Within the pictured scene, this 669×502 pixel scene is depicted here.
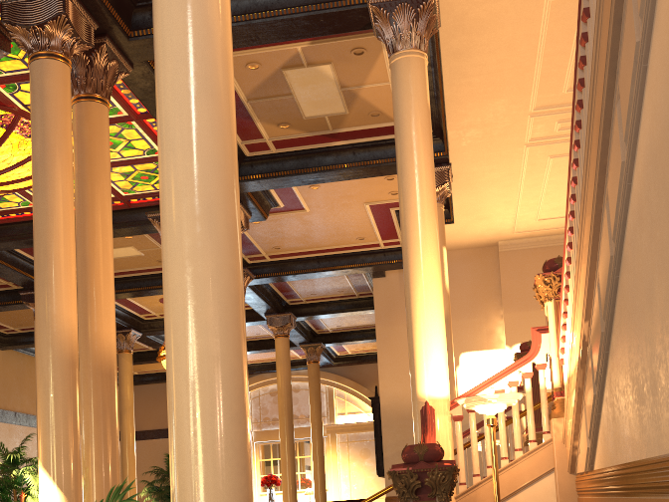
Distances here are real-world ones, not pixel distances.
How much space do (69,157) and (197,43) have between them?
440 cm

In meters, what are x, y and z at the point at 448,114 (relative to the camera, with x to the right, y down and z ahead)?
(1.50, -1.78, 12.11)

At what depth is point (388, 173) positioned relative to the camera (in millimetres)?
12839

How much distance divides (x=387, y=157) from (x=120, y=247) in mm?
6085

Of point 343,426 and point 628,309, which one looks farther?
point 343,426

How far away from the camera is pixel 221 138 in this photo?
3968mm

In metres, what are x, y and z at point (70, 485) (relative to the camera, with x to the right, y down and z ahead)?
(-2.22, 1.97, 7.17)

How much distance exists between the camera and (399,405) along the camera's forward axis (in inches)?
689

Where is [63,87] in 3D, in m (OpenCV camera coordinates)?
(-2.43, -1.41, 8.22)

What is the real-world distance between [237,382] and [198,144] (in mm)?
1042

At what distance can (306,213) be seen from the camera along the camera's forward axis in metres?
15.2

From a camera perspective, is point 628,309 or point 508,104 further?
point 508,104

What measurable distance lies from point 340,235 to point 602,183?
37.4 feet

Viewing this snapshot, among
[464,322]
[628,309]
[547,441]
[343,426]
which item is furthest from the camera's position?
[343,426]

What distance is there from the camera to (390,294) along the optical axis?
1817 cm

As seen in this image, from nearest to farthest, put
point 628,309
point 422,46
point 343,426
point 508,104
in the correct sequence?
1. point 628,309
2. point 422,46
3. point 508,104
4. point 343,426

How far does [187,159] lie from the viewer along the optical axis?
12.8 feet

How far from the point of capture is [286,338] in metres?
20.8

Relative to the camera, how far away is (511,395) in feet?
22.1

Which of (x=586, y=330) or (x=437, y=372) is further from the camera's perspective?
(x=437, y=372)

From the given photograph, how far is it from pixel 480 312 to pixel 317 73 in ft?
27.9

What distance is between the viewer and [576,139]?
5.91 m

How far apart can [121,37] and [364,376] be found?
21191mm
